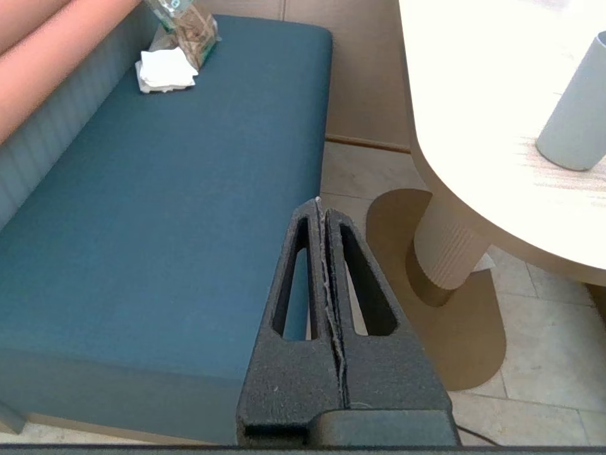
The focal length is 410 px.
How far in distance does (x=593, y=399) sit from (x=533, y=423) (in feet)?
0.656

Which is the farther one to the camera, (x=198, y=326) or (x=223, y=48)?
(x=223, y=48)

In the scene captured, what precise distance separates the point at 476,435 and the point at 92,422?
868 mm

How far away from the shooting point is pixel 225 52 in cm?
119.2

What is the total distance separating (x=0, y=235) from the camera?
67.2cm

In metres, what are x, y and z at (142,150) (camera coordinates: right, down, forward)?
(-0.339, -0.164, 0.853)

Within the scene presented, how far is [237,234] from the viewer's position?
0.724 m

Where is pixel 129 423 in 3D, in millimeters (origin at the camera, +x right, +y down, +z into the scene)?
(-328, 369, 752)

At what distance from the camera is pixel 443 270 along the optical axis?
3.624 ft

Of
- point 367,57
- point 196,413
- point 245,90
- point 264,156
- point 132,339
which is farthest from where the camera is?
point 367,57

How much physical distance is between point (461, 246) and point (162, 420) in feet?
2.507

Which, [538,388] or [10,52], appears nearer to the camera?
[10,52]

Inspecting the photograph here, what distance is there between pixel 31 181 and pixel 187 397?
0.494 metres

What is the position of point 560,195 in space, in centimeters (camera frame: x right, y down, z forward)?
(25.1, -3.1, 41.1)

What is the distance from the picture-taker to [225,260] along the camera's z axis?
0.685 metres

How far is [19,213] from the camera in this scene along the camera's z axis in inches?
27.80

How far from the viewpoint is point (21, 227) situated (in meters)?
0.685

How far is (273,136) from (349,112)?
852mm

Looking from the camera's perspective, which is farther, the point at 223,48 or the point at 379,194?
the point at 379,194

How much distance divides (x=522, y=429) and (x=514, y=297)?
40.7 cm

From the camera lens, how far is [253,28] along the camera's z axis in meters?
1.322

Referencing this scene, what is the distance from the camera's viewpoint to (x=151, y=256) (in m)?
0.672

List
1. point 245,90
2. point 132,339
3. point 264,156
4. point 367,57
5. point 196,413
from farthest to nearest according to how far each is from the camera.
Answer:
point 367,57
point 245,90
point 264,156
point 196,413
point 132,339
